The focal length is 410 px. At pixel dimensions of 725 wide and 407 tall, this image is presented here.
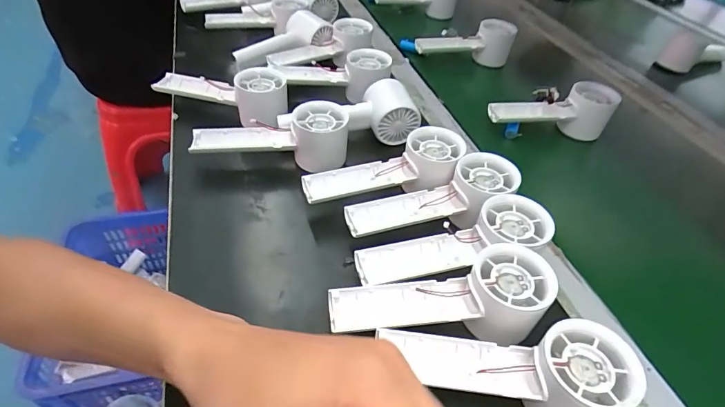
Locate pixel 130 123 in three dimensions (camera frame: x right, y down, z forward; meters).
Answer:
(-0.572, -0.199, 1.018)

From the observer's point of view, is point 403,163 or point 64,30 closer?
point 403,163

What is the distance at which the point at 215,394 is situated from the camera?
0.541 ft

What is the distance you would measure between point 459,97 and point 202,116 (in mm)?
476

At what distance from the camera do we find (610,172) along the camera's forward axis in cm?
85.2

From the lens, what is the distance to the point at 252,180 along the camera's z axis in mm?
427

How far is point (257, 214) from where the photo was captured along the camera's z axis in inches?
15.30

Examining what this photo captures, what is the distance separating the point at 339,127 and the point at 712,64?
0.762 metres

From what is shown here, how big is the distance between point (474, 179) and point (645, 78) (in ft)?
1.878

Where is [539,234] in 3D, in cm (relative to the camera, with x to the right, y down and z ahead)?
(14.1, 2.5, 32.8)

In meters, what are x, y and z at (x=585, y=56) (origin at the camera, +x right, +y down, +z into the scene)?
(0.440, -0.289, 0.812)

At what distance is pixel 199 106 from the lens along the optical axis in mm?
519

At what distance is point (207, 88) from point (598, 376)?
45.9 centimetres

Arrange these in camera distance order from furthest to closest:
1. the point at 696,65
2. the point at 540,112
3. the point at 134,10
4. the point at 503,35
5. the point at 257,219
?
the point at 134,10
the point at 696,65
the point at 503,35
the point at 540,112
the point at 257,219

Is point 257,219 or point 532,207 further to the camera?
point 257,219

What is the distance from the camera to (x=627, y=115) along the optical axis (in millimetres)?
630

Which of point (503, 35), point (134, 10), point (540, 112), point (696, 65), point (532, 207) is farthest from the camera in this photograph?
point (134, 10)

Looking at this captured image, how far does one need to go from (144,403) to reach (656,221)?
1299mm

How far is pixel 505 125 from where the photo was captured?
20.17 inches

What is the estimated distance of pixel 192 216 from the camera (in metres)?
0.380

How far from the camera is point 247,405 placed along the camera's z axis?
0.508ft

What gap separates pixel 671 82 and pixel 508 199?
63.7cm

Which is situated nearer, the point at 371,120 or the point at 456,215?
the point at 456,215
